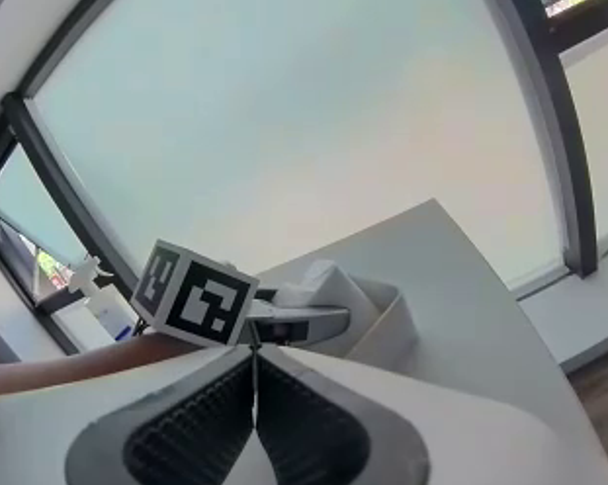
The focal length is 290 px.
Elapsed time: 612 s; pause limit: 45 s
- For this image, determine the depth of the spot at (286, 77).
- 0.798 m.
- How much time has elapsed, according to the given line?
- 612 s
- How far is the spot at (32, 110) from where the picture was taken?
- 0.843 m.
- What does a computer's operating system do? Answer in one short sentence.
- It manages the hardware and lets other programs run.
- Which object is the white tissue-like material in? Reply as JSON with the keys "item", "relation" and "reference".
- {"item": "white tissue-like material", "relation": "in", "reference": "white open container"}
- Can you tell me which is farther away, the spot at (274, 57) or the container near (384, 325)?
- The spot at (274, 57).
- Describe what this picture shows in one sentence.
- A gripper with dark ribbed fingers points at a white table where an arm reaches in beside a cube with black-and-white markers and a white open container, with large frosted windows behind.
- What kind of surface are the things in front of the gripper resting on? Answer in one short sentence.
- They are on a plain white tabletop.
